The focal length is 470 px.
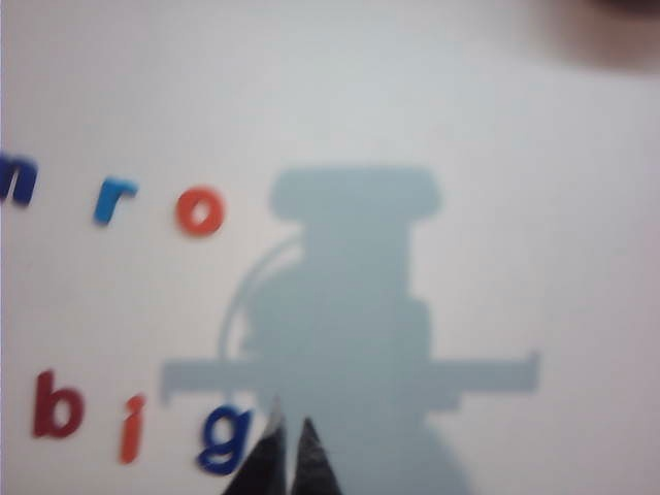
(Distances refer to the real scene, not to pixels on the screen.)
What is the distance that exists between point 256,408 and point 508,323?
13.8cm

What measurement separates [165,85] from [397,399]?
0.672 ft

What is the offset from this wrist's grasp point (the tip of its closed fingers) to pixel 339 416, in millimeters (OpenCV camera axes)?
(11, 50, 146)

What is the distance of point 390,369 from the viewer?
243 mm

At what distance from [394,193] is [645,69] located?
0.149 metres

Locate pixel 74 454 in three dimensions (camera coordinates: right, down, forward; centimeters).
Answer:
(-13.3, 10.6, 24.0)

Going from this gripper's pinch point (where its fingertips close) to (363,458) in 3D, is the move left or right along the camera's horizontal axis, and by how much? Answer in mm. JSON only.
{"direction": "right", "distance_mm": 23}

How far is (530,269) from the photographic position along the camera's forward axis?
24.6cm

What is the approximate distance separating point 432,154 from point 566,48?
0.298 ft

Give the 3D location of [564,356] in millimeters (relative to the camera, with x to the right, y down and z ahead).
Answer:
(118, 57, 244)

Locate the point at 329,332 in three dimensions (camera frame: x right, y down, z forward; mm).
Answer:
(-3, 45, 244)

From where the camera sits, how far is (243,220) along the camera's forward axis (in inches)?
9.71

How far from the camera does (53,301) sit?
0.801 feet

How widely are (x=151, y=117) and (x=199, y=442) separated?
171 millimetres

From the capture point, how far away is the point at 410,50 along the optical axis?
0.250m

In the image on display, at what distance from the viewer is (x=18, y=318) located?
0.244 metres

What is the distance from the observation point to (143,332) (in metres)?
0.244

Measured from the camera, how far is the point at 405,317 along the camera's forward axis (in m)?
0.245

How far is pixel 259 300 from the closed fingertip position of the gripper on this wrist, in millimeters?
152

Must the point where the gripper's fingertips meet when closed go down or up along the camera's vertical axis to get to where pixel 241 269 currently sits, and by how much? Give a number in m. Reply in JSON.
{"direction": "up", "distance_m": 0.025}

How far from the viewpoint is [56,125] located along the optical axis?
0.248 meters

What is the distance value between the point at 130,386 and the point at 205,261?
0.074 m
